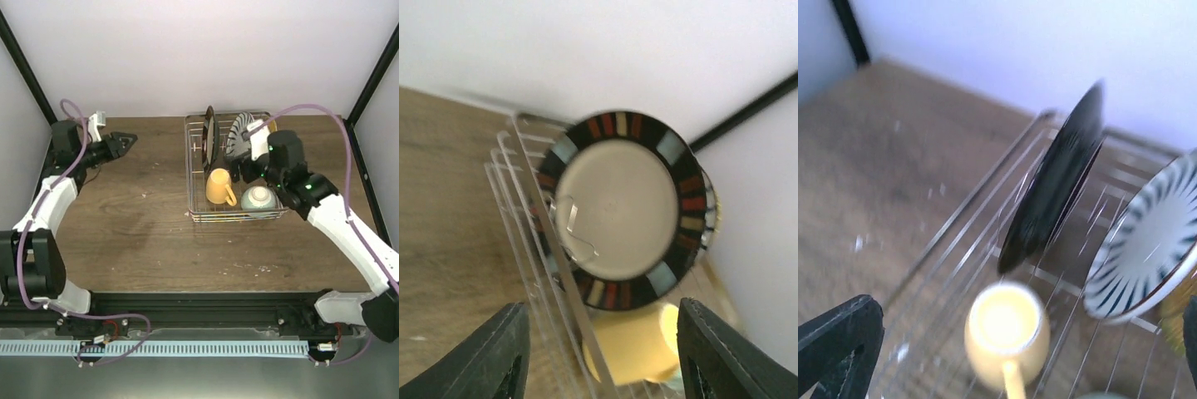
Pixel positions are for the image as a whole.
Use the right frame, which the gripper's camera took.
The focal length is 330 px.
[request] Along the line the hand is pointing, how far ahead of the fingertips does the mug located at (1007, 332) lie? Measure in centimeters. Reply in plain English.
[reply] The approach depth from the fingertips to the mug located at (1007, 332) is about 11.7 cm.
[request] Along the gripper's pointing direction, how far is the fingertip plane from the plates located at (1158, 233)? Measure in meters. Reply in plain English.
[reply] The forward distance from the fingertips along the gripper's pointing direction to the plates located at (1158, 233) is 0.214 m.
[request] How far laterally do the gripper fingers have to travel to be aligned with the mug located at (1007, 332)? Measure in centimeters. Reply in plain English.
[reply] Measured left/right from the fingertips, the mug located at (1007, 332) sits 1.9 cm left.
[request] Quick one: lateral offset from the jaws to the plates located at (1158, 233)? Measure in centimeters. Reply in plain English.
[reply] The lateral shift required before the jaws line up with the plates located at (1158, 233) is 12.9 cm right.
